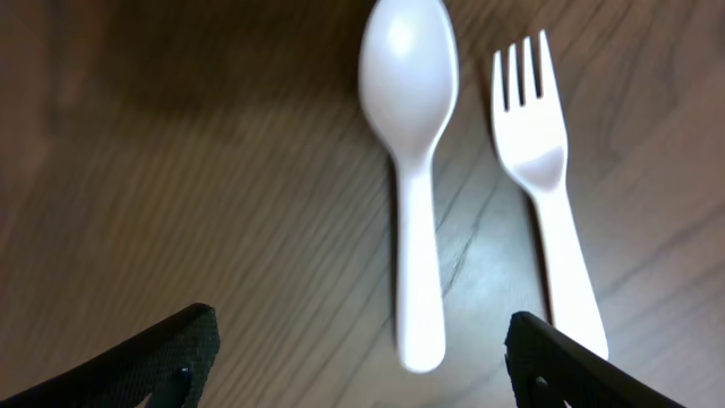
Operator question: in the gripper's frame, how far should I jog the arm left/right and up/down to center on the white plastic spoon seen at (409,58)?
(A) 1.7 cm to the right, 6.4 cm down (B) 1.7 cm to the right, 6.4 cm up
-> (B)
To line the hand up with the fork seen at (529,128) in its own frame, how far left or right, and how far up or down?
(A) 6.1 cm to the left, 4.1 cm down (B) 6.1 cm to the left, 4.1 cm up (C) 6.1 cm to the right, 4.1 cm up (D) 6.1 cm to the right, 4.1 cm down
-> (C)
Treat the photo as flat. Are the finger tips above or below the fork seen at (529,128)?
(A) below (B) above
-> (A)
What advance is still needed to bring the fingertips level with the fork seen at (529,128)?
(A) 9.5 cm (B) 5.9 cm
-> (B)
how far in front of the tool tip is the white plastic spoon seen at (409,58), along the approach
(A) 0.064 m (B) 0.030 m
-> (A)
